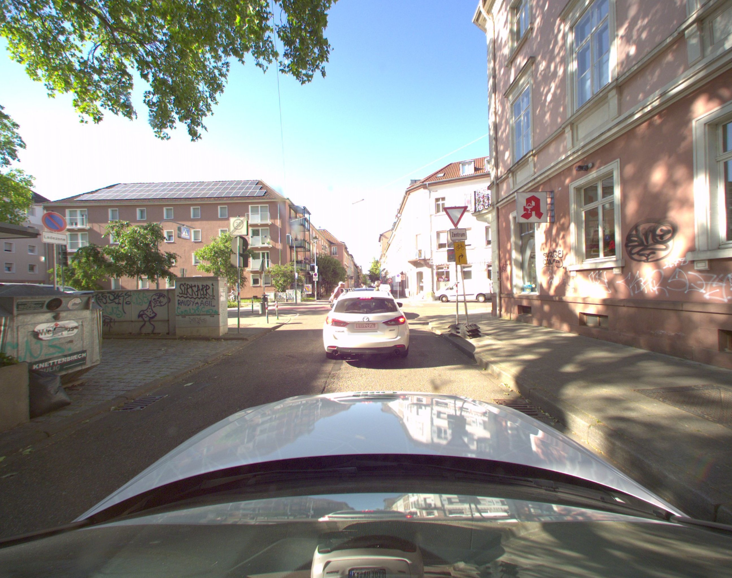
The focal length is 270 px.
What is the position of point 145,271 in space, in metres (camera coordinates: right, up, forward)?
(-11.65, 0.82, 14.17)

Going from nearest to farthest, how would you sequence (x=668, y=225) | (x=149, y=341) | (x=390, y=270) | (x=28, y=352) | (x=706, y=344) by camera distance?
1. (x=28, y=352)
2. (x=706, y=344)
3. (x=668, y=225)
4. (x=149, y=341)
5. (x=390, y=270)

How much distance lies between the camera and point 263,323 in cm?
1149

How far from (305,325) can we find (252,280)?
25.5m

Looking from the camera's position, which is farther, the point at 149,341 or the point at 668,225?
the point at 149,341

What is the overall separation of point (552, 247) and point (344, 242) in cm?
6868

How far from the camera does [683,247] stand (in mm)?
4346

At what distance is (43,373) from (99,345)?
1.25m

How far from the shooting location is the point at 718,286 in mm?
3913

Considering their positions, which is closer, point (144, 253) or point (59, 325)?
point (59, 325)

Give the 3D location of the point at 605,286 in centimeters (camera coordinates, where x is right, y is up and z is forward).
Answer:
(498, 2, 582)

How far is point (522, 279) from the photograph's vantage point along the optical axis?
938cm

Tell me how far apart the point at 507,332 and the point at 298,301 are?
2493 centimetres

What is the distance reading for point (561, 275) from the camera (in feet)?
23.4

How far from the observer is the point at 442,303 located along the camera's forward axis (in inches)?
863

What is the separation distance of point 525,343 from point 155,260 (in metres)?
17.4

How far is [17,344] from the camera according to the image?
143 inches

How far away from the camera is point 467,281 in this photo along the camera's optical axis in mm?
22813

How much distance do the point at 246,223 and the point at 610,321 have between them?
391 inches

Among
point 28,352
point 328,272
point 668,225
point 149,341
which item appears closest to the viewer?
point 28,352

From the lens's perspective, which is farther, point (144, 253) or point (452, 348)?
point (144, 253)

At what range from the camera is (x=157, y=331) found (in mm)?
8811

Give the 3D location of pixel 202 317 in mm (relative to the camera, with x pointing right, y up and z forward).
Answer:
(-5323, -925, 8644)
